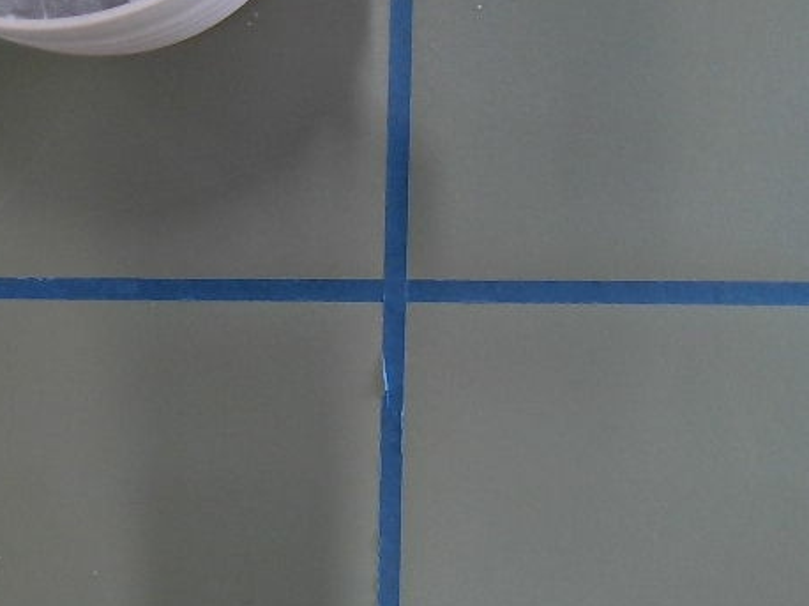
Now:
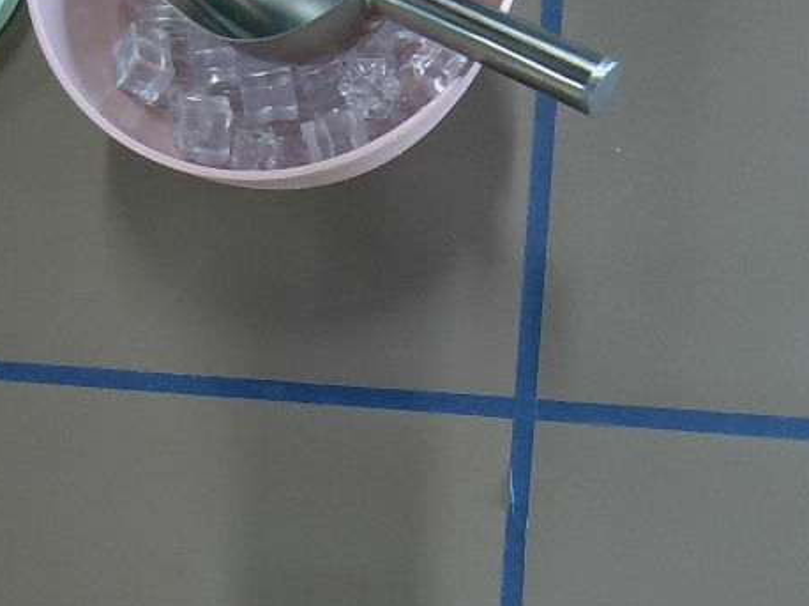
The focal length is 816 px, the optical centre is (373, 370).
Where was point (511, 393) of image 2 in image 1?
[379, 275]
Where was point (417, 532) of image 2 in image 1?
[289, 429]
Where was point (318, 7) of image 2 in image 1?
out of view
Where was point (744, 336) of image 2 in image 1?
[619, 199]
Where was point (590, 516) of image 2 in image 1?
[468, 400]
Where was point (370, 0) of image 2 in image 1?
out of view
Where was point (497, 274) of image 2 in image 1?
[358, 148]
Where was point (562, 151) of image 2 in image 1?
[421, 10]
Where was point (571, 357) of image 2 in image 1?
[441, 233]
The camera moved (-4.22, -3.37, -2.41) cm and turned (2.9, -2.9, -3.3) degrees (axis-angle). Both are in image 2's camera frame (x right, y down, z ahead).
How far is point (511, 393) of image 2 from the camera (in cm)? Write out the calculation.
In image 1: (379, 275)
Lens distortion: small
With the camera's turn undone = (379, 275) rotated by (-2.9, 2.9, 3.3) degrees = (424, 318)
Shift in x = 424 - 511 = -87 px
Pixels from centre = 424 - 373 = 51 px
Depth = (focal length · move right - pixels from centre · move ahead) / shift = (816 · (-4.22) - 51 · (-2.41)) / (-87) = (-3443.52 - (-122.91)) / (-87) = -3320.61 / (-87) = 38.2 cm
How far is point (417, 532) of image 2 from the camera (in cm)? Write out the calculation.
In image 1: (289, 429)
Lens distortion: small
With the camera's turn undone = (289, 429) rotated by (-2.9, 2.9, 3.3) degrees = (326, 467)
Shift in x = 326 - 417 = -91 px
Pixels from centre = 326 - 373 = -47 px
Depth = (focal length · move right - pixels from centre · move ahead) / shift = (816 · (-4.22) - (-47) · (-2.41)) / (-91) = (-3443.52 - 113.27) / (-91) = -3556.79 / (-91) = 39.1 cm
